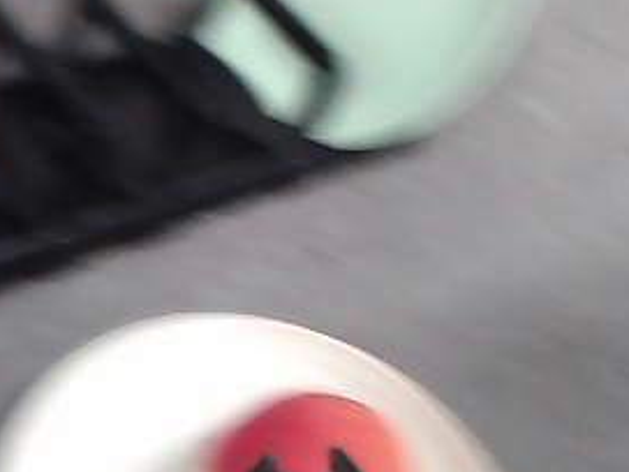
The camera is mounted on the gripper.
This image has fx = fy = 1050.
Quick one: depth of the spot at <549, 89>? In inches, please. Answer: 27 inches
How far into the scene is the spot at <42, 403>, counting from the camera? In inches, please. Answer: 16 inches
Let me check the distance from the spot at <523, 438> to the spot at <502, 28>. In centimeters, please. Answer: 20 centimeters
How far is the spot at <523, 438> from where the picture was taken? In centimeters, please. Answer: 49 centimeters
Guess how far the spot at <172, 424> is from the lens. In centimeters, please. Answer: 44 centimeters
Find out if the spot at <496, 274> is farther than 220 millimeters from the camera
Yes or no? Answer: yes
